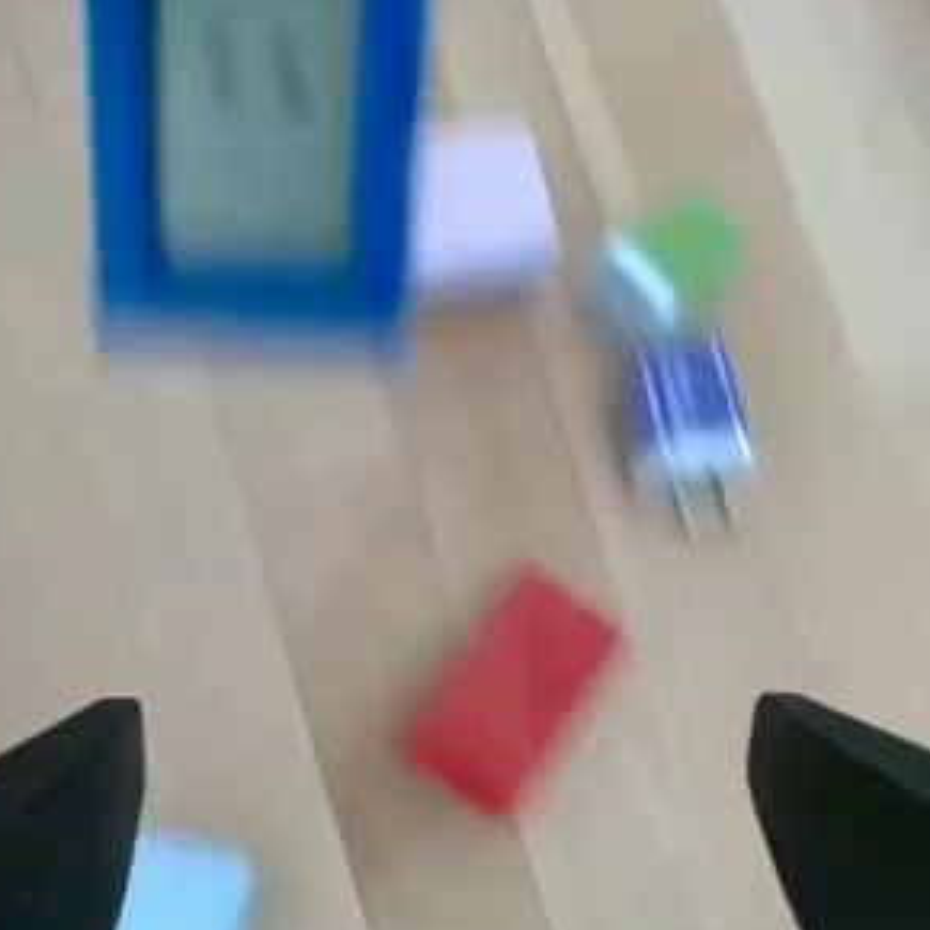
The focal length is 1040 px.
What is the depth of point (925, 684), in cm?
30.2
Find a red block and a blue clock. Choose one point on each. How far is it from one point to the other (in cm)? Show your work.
Red block: pixel (511, 694), depth ≈ 27.6 cm
Blue clock: pixel (254, 88), depth ≈ 10.4 cm
Offset in the image plane ≈ 9.6 cm
Depth offset = 27.6 − 10.4 = 17.2 cm
Distance = √(offset in the image plane² + depth offset²) = √(9.6² + 17.2²) = 19.7 cm
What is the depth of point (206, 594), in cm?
28.9
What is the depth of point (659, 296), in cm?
28.0
